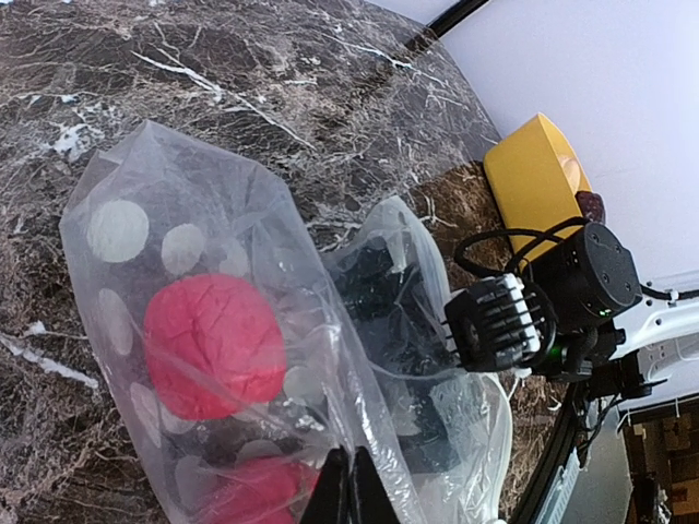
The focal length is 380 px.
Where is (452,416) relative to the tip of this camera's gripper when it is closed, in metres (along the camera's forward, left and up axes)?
(0.089, -0.057, -0.027)

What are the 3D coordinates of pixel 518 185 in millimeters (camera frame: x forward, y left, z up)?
(478, -250, 110)

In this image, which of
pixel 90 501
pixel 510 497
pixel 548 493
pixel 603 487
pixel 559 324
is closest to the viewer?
pixel 90 501

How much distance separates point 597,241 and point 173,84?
307mm

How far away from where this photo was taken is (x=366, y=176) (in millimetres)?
336

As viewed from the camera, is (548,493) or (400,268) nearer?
(400,268)

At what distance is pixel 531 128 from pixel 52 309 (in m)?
0.55

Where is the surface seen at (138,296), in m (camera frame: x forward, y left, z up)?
(0.168, 0.100, -0.016)

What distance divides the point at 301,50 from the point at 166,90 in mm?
174

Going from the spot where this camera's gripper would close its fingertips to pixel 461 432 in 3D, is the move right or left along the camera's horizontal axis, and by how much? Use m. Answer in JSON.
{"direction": "right", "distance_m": 0.062}

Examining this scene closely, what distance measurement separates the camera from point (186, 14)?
264 millimetres

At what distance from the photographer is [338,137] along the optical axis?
33.1cm

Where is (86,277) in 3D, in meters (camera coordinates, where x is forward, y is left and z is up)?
(0.161, 0.129, -0.007)

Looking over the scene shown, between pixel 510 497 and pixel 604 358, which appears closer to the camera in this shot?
pixel 604 358

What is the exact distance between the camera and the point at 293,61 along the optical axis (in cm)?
33.1

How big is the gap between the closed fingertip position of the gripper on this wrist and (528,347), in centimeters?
8.2

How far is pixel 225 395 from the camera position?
0.15m

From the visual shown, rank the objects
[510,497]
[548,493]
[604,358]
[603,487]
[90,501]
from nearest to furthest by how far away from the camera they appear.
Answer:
[90,501], [604,358], [510,497], [548,493], [603,487]

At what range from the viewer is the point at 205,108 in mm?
248

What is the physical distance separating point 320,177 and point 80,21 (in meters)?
0.24

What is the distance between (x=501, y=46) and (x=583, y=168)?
31.2cm

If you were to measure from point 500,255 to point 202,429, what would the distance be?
422 millimetres

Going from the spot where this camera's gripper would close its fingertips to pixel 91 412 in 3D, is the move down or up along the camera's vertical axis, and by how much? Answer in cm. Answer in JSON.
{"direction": "down", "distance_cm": 1.8}

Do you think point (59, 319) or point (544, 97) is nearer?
point (59, 319)

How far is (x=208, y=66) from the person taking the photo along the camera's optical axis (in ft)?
0.86

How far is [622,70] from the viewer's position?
0.51m

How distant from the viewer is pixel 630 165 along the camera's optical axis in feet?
1.84
